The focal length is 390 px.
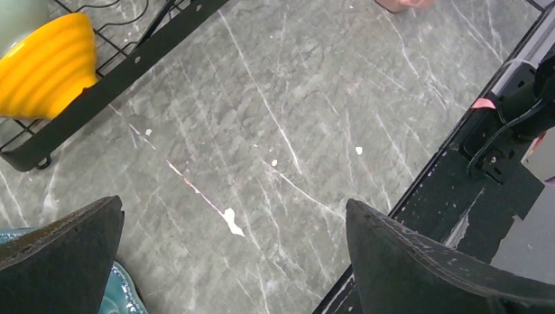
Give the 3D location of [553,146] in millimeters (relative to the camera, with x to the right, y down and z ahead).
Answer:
(371, -14, 549)

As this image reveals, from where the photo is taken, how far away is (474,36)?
1.951ft

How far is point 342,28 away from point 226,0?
0.16 meters

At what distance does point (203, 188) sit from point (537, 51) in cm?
54.6

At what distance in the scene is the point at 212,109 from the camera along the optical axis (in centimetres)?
44.5

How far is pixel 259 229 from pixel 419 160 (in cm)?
22.1

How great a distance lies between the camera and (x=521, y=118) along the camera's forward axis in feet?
1.63

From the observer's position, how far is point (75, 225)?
10.6 cm

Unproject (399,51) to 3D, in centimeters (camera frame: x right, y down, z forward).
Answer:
(16.6, -14.4, 54.7)

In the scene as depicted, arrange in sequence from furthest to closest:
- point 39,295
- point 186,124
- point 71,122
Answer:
point 186,124
point 71,122
point 39,295

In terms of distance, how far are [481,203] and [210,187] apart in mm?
325

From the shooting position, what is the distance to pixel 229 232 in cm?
40.0

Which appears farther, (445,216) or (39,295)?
(445,216)

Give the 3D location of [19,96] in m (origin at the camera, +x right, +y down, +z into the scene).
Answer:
(-0.211, -0.049, 0.302)

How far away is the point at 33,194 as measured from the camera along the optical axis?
14.30 inches

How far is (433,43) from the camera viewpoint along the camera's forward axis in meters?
0.57

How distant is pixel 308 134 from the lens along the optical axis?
1.522 ft

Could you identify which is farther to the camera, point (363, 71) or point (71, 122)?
point (363, 71)

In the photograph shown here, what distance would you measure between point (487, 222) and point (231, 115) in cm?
32.8

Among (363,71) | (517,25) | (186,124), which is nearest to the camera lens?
(186,124)

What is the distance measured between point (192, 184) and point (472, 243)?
326mm

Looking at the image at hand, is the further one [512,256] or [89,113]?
[512,256]

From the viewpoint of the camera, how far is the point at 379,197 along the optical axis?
458mm
